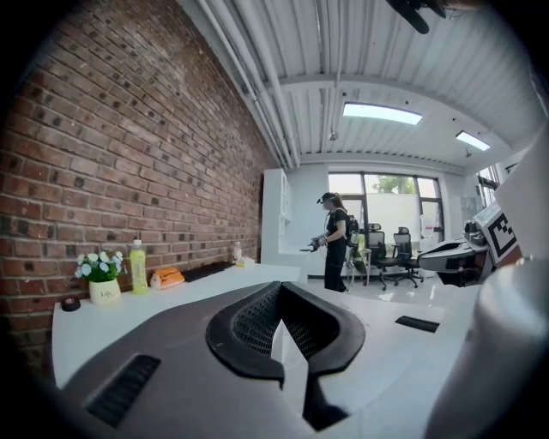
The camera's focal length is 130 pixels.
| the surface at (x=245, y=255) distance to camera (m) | 1.41 |
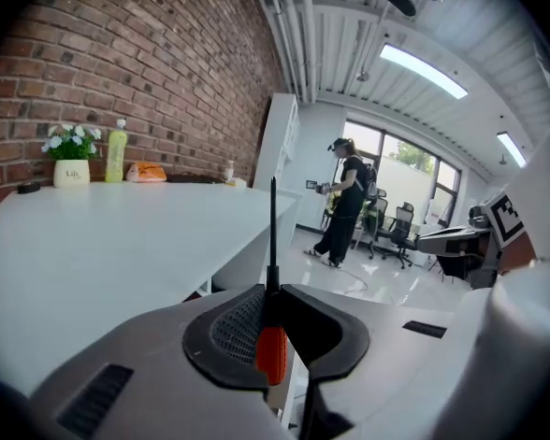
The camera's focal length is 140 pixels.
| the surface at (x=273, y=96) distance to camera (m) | 1.37 |
